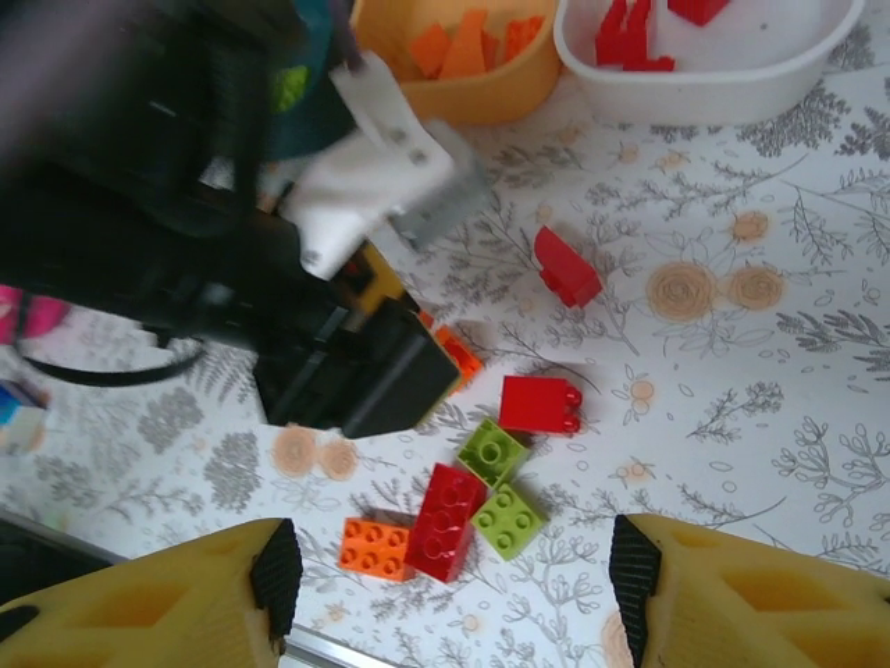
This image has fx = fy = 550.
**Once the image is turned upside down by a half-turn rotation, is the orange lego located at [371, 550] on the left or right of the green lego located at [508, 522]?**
right

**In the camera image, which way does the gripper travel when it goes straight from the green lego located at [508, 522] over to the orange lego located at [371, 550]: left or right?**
left

